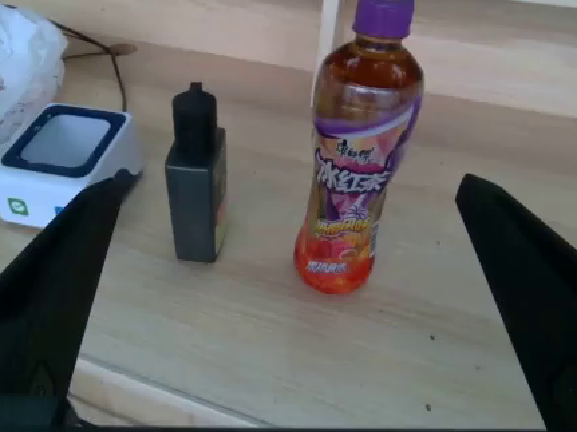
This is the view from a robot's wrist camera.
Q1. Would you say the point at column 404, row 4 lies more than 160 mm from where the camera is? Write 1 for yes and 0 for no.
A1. 1

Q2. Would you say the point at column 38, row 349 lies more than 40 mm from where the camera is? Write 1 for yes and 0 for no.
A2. 1

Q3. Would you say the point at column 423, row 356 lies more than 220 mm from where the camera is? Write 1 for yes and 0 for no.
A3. 1

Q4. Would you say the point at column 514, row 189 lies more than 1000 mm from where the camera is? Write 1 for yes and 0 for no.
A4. 0

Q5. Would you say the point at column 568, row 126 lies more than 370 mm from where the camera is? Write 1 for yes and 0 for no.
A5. 1

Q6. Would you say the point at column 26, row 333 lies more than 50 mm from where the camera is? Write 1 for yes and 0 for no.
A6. 1

